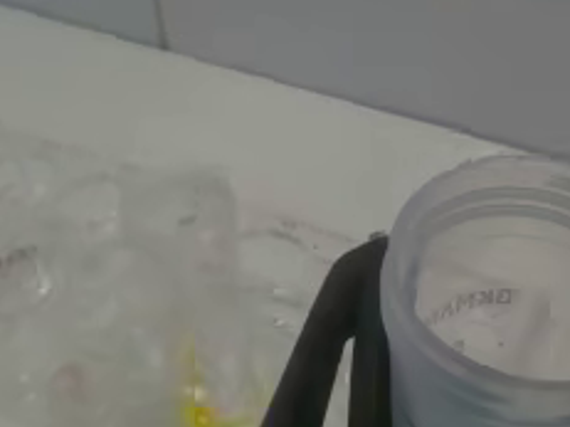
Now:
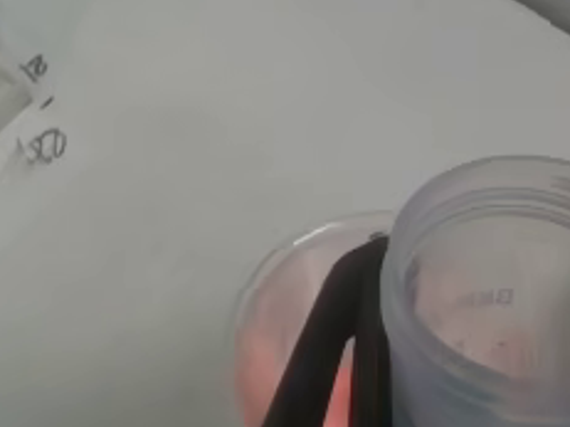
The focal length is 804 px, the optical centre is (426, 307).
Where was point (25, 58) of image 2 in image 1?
hidden
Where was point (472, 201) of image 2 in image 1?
moved
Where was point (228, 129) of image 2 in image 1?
out of view
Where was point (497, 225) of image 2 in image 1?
moved
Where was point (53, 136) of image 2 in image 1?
out of view
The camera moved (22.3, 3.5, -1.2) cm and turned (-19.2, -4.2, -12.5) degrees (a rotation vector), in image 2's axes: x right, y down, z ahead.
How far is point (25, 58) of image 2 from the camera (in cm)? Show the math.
Match in image 1: hidden, so can't triangulate
Depth ≈ 33.4 cm
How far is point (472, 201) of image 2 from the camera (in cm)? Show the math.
Match in image 1: it moved, so can't triangulate
Depth ≈ 11.3 cm
